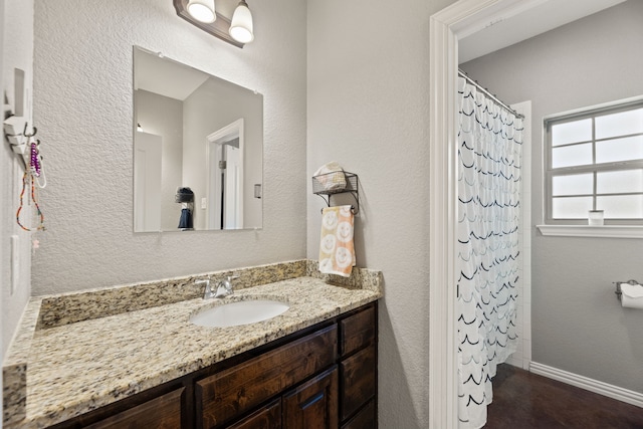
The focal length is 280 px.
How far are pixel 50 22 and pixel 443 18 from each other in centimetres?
151

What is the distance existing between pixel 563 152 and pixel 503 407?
1977 millimetres

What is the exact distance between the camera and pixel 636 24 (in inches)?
73.7

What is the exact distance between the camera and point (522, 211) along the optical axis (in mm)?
2305

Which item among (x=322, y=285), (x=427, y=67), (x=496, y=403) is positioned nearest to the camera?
(x=427, y=67)

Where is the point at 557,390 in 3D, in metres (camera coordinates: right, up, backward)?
(1.70, -1.27, -2.01)

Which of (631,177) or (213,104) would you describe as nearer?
(213,104)

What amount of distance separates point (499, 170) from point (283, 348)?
1.92m

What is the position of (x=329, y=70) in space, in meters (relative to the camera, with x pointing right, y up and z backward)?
(0.05, 0.88, -1.70)

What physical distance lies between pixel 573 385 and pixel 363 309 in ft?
6.51

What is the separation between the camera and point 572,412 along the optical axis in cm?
178

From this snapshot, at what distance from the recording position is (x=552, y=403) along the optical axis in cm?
187

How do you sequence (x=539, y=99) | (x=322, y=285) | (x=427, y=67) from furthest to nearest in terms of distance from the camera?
(x=539, y=99)
(x=322, y=285)
(x=427, y=67)

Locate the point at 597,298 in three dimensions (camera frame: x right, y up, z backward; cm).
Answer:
(197, -60, -199)

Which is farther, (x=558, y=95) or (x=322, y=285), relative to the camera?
(x=558, y=95)

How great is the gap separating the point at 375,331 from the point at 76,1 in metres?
1.84

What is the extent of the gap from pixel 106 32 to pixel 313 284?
56.3 inches

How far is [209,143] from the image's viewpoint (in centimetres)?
142

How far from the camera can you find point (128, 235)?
113 centimetres

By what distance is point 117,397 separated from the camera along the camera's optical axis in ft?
1.98

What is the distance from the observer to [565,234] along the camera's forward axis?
6.94ft

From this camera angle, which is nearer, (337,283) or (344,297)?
(344,297)

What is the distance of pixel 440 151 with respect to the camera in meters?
1.22
